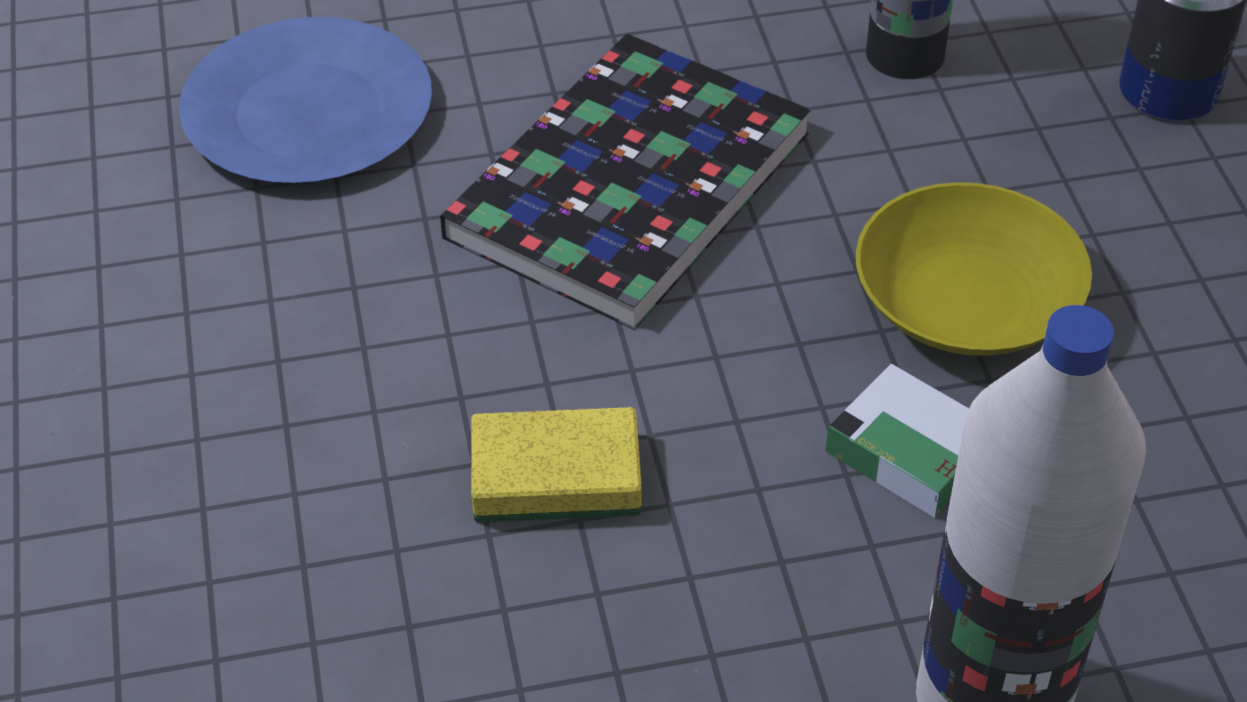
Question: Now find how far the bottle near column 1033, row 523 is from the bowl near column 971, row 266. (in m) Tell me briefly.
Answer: Around 0.44 m.

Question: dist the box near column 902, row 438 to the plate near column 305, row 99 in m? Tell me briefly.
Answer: 0.54 m

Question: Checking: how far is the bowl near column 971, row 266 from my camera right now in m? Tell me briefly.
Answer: Looks like 1.39 m.

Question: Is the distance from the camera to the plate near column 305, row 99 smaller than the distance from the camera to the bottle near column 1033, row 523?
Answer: no

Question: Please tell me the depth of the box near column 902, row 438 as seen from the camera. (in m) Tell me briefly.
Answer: Around 1.25 m.

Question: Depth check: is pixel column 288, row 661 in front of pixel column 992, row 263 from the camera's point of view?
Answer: yes

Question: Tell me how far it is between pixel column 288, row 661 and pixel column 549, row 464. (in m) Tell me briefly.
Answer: It's about 0.20 m.

